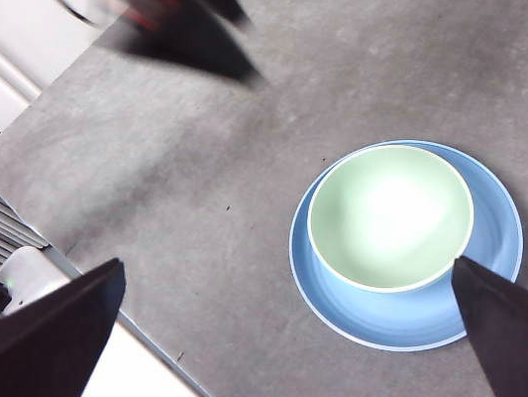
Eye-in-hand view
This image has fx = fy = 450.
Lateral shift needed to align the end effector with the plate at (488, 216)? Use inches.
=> Right 6.9 in
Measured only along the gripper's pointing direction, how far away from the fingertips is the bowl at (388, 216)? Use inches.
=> Roughly 10.9 in
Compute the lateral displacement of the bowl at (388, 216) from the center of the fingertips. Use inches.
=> Right 3.8 in
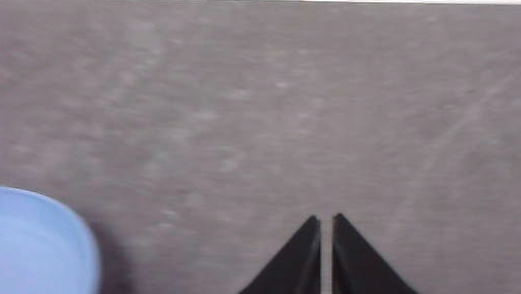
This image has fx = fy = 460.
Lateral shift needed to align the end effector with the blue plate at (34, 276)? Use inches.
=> Left 6.5 in
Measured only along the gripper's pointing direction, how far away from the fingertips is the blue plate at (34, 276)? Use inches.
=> Roughly 4.3 in
